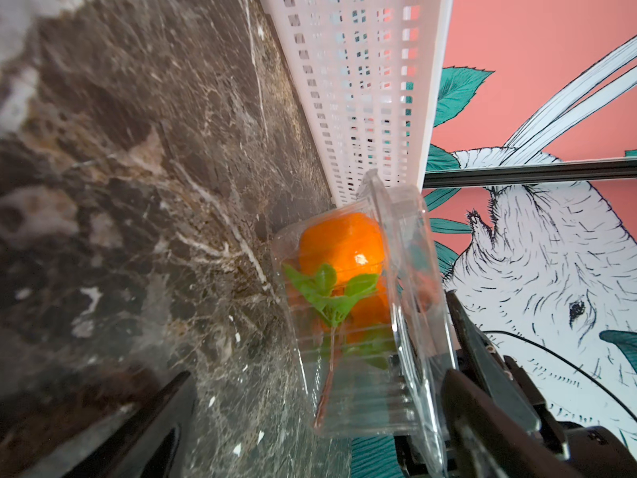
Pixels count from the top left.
Looking down the gripper's axis, the fingertips are behind the white perforated basket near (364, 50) by 5.8 inches.
Lining up the fingers on the white perforated basket means moving them 1.3 inches to the right and 4.3 inches up.
